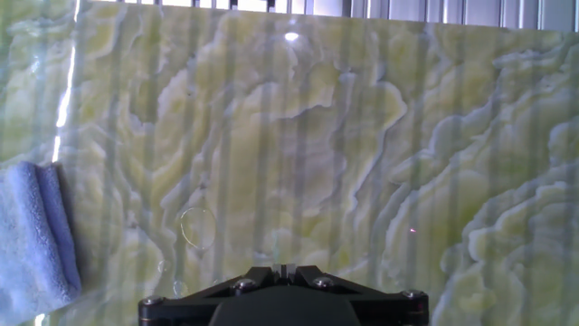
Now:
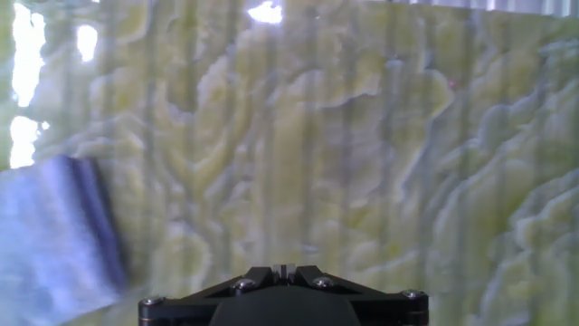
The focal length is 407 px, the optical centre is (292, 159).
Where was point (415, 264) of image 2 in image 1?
[368, 274]
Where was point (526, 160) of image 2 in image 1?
[480, 171]
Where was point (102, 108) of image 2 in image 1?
[68, 118]
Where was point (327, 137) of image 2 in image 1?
[282, 147]
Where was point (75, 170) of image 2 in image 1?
[38, 177]
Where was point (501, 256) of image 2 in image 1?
[456, 268]
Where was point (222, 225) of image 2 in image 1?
[177, 231]
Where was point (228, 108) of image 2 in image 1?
[186, 118]
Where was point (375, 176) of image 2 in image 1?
[328, 185]
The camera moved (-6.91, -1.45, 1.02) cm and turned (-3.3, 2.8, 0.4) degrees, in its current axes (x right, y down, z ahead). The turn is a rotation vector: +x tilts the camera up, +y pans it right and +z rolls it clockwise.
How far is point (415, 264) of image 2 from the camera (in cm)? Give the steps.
In image 1: (368, 274)
Lens distortion: small
Corrected for the turn = (368, 274) rotated by (3.3, -2.8, -0.4) degrees = (347, 248)
Parallax in x = 347 - 415 = -68 px
Pixels from centre = 347 - 292 = 55 px
Depth = (focal length * move right - pixels from centre * move ahead) / parallax = (407 * (-6.91) - 55 * 1.02) / (-68) = (-2812.37 - 56.1) / (-68) = -2868.47 / (-68) = 42.2 cm
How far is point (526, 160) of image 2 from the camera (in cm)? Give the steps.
In image 1: (480, 171)
Lens distortion: small
Corrected for the turn = (480, 171) rotated by (3.3, -2.8, -0.4) degrees = (456, 146)
Parallax in x = 456 - 526 = -70 px
Pixels from centre = 456 - 292 = 164 px
Depth = (focal length * move right - pixels from centre * move ahead) / parallax = (407 * (-6.91) - 164 * 1.02) / (-70) = (-2812.37 - 167.28) / (-70) = -2979.65 / (-70) = 42.6 cm
